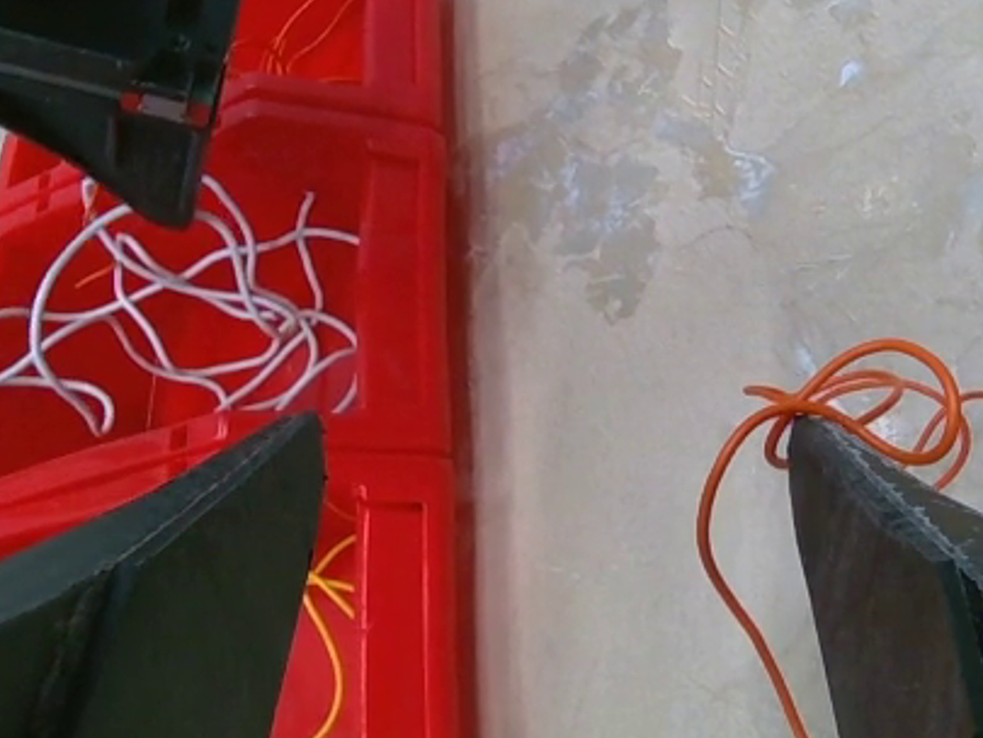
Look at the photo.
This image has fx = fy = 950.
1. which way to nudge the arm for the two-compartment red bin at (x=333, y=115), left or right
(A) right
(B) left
(B)
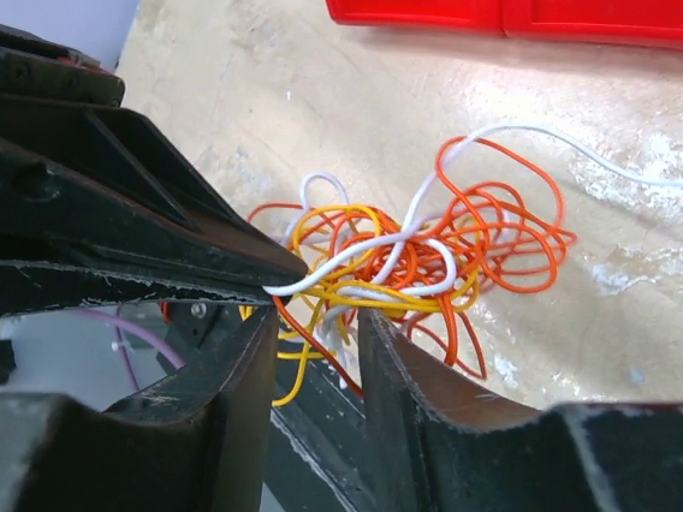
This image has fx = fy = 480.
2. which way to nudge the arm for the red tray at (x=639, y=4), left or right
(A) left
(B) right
(B)
